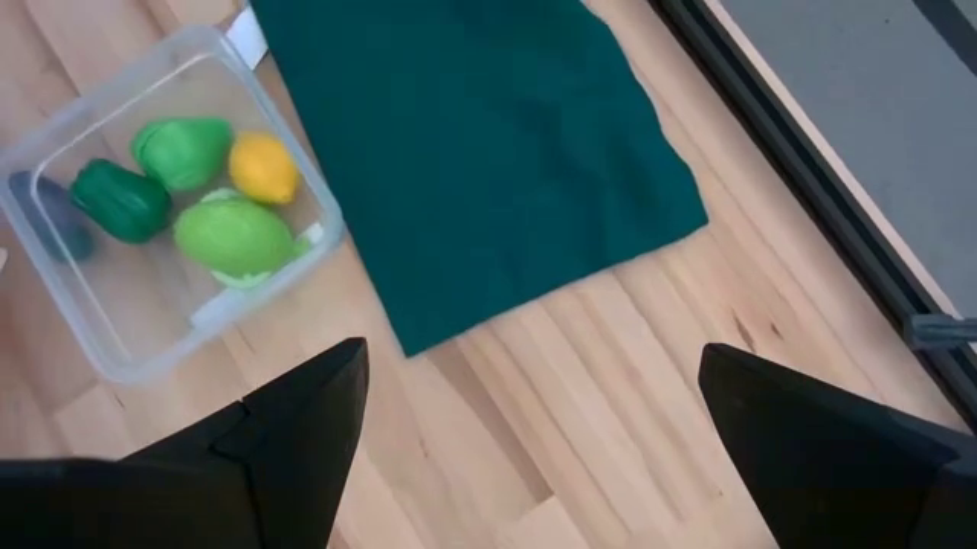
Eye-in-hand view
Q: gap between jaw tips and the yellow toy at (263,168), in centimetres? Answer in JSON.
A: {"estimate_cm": 27.3}
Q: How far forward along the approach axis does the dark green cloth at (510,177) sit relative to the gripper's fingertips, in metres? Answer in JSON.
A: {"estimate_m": 0.253}
